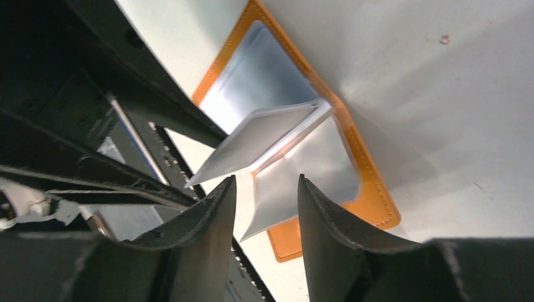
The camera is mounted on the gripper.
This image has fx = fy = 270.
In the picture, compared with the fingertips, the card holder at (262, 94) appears higher.
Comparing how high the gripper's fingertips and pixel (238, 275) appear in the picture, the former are higher.
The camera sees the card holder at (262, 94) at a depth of 18.4 cm.
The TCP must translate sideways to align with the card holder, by 0.3 cm to the left.
